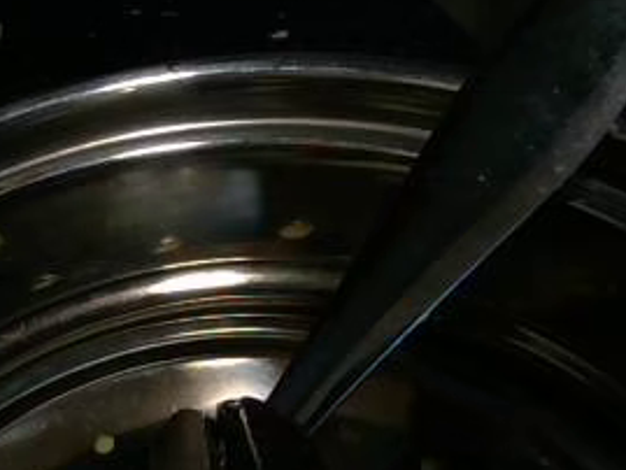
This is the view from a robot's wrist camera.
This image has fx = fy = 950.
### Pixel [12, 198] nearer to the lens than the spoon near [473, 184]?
No.

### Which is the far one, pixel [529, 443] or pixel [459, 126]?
Pixel [529, 443].

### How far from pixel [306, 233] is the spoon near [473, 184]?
50 millimeters.

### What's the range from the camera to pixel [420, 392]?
166 millimeters.

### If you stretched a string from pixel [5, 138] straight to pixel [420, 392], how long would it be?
81 millimeters.

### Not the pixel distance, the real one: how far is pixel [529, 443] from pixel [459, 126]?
68 millimeters.

